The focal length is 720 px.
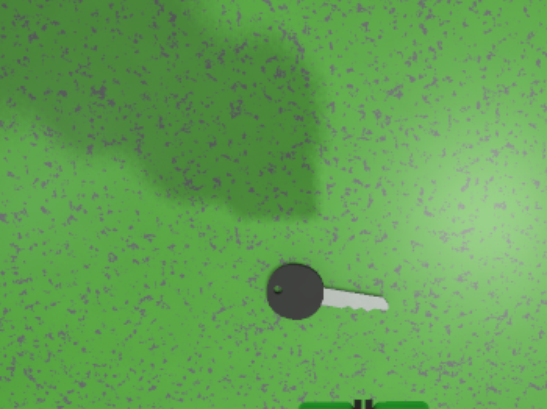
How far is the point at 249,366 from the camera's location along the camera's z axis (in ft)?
1.067

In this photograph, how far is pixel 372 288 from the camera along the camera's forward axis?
31.1 cm

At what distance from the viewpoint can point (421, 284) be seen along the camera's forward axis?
1.013ft

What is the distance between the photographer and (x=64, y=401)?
338mm

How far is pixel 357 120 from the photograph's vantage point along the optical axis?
297 mm

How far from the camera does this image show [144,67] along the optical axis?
0.302m
